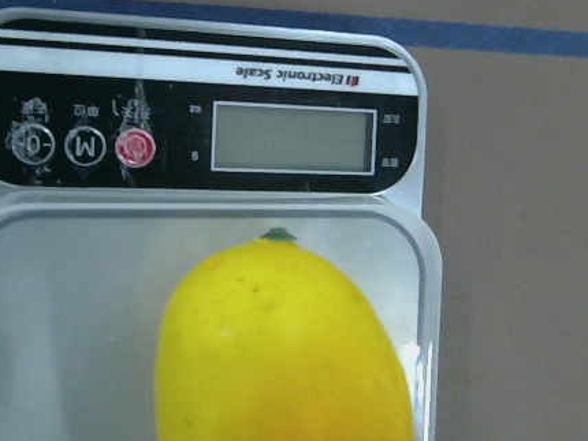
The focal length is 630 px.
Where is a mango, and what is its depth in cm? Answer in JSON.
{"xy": [279, 381], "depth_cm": 15.1}
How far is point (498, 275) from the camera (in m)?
0.246
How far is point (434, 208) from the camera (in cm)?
23.8
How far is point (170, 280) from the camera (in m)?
0.185
